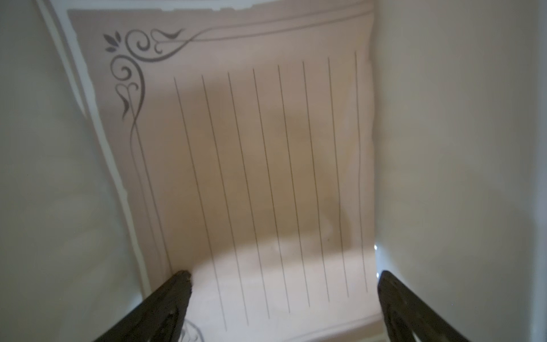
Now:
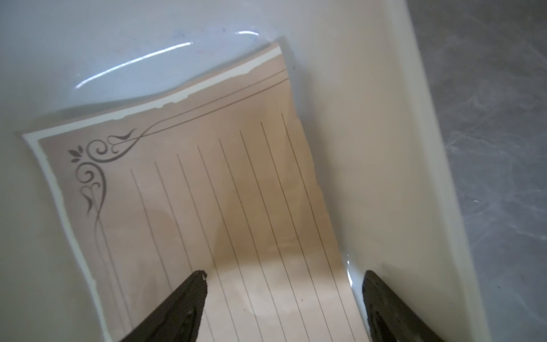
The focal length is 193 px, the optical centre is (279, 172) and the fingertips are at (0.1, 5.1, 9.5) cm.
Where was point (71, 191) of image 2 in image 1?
[104, 86]
